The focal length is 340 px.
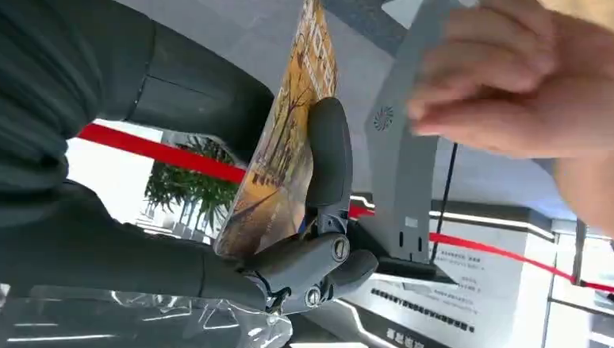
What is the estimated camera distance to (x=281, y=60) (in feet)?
7.147

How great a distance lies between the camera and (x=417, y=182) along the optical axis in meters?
1.192

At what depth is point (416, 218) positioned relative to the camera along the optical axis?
1.164 metres

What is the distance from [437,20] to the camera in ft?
3.919

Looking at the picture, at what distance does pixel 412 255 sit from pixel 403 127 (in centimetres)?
42.7

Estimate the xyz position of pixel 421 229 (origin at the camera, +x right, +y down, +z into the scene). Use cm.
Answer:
(39.0, 18.8, 116.9)

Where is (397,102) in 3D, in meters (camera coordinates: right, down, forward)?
(0.321, -0.253, 1.227)

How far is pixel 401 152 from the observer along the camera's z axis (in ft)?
3.813

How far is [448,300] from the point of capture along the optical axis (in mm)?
5139

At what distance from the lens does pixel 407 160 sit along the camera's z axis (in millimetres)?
1172

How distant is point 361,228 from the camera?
1.184 m

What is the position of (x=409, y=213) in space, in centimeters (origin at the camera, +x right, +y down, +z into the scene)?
(34.3, 13.2, 114.8)

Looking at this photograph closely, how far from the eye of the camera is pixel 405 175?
1162mm

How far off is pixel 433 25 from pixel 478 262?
4677 millimetres
